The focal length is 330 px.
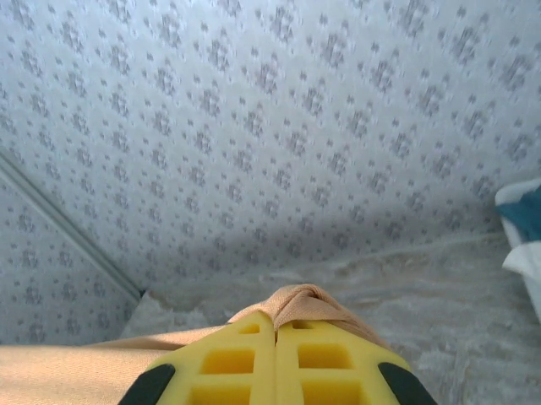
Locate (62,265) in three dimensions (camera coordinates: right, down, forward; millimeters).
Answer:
(-537, 161, 842)

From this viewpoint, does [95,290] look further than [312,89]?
Yes

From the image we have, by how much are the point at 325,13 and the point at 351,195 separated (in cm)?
32.9

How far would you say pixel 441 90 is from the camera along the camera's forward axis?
50.6 centimetres

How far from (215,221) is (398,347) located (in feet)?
1.504

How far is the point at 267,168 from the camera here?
656 millimetres

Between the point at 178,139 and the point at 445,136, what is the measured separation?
19.13 inches

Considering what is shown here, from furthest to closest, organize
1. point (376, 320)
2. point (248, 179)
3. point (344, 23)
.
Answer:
1. point (248, 179)
2. point (376, 320)
3. point (344, 23)

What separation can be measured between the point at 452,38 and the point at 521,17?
0.263 ft

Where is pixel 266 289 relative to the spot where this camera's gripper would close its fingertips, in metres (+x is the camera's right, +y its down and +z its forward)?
(-0.013, 0.168, 0.679)

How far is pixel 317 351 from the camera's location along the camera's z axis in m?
0.072

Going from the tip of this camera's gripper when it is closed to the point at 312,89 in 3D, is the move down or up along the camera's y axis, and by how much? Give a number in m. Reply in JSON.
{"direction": "up", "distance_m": 0.223}

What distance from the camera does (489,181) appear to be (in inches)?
23.02

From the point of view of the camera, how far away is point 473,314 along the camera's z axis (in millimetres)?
527

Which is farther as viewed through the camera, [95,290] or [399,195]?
[95,290]

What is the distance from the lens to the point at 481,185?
0.591m

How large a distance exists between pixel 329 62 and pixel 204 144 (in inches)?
11.10

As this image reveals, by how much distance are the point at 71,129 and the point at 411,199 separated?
70.9 centimetres

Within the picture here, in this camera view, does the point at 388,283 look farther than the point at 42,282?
No

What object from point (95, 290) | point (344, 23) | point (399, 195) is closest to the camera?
point (344, 23)

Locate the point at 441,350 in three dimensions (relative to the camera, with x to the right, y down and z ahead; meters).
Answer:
(0.263, 0.229, 0.507)

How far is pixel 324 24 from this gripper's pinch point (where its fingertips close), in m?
0.494

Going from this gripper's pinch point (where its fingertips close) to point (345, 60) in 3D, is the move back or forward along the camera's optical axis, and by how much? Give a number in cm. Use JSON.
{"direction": "forward", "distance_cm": 41.2}

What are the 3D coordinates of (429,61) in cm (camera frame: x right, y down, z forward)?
(23.4, -21.0, 48.4)

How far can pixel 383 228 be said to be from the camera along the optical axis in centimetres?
69.4

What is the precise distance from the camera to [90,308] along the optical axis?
883mm

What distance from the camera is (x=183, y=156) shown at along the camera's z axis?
2.220ft
